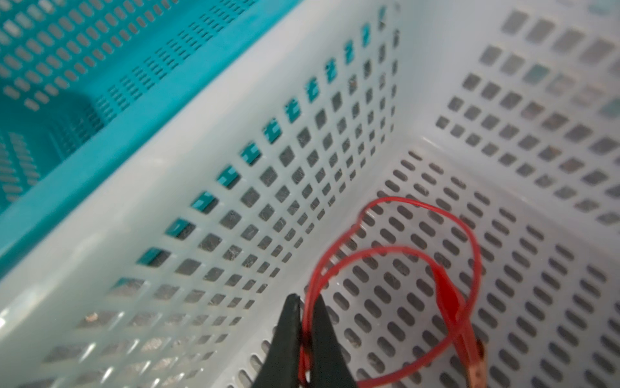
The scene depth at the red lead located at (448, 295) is 124 millimetres.
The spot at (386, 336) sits 122 millimetres from the camera.
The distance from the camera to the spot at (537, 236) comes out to 128 millimetres.
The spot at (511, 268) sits 125 millimetres from the camera.
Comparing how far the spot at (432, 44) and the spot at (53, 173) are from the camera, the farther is the spot at (432, 44).
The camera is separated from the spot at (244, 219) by 83 millimetres.
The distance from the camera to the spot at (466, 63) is 119 millimetres.
